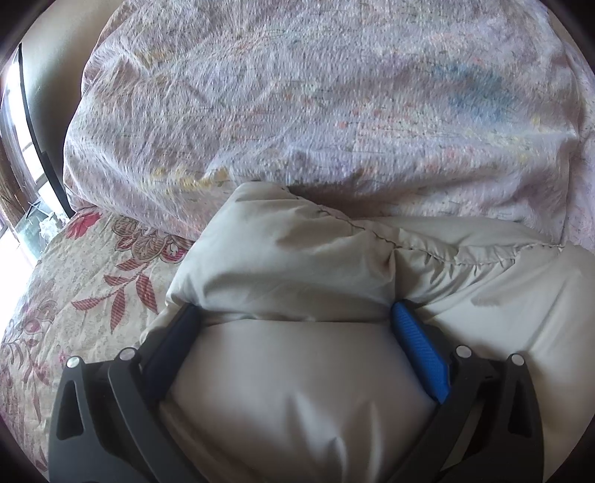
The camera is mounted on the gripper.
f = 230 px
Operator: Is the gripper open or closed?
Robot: The gripper is open, with its two fingers spread apart.
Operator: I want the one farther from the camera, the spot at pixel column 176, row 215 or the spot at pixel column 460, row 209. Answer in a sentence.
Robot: Of the spot at pixel column 176, row 215 and the spot at pixel column 460, row 209, the more remote from the camera is the spot at pixel column 176, row 215.
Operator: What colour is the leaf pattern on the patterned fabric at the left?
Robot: Dark red or pinkish red
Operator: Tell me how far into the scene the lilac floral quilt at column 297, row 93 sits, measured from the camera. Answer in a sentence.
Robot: From the look of it, the lilac floral quilt at column 297, row 93 is 4.5 inches from the camera.
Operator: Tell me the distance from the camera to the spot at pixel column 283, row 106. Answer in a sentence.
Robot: The spot at pixel column 283, row 106 lies at roughly 4.7 inches from the camera.
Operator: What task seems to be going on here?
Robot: The gripper seems to be handling a puffy, pale piece of fabric, perhaps to pick it up or fold it.
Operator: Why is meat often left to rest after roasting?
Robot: Resting helps the meat keep more of its juices when it is cut.
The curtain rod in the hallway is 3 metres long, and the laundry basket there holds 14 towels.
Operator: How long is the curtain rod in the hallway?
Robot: The curtain rod in the hallway is 3 metres long.
